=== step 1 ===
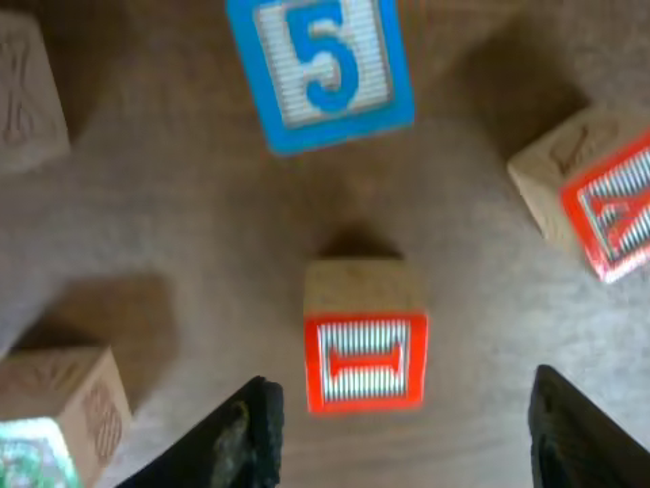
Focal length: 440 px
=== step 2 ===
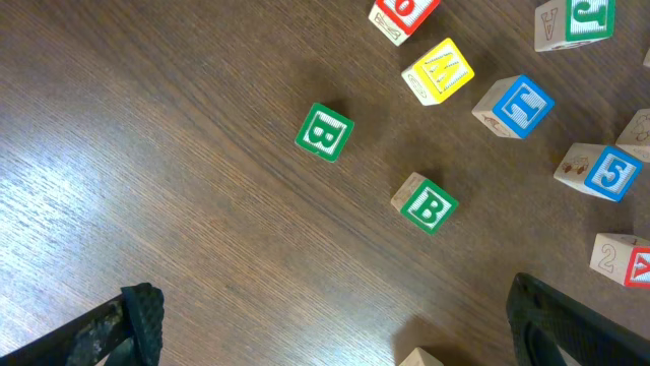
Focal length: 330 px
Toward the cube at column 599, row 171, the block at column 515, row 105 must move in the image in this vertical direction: down.
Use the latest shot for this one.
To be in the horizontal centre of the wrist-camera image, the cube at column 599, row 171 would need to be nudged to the left.
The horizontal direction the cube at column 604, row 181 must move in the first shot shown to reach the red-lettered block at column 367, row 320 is left.
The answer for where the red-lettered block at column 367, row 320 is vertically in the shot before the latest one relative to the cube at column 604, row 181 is down.
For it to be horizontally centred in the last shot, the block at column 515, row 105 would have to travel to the left.
